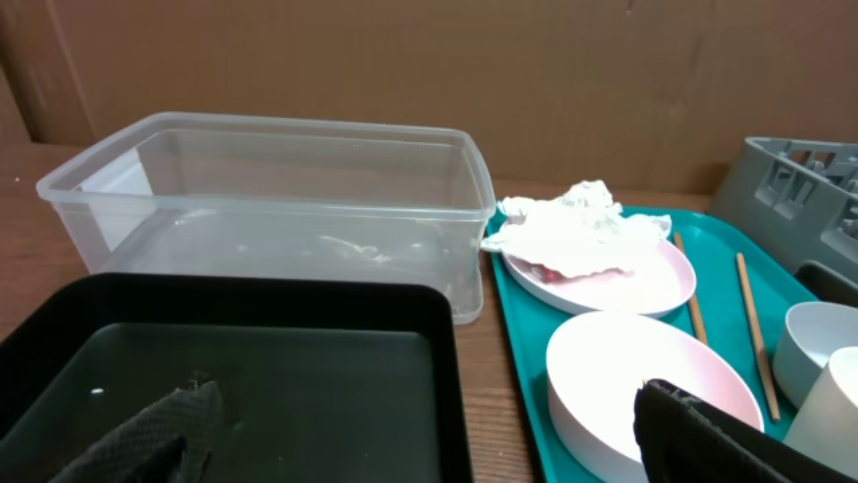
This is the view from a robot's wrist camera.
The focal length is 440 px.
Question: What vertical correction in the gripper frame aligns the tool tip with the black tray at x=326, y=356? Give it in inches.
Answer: Move 5.6 in down.

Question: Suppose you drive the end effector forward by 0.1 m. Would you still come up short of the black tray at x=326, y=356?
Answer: Yes

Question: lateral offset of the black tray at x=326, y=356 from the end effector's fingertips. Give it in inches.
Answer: Best guess: 3.0 in left.

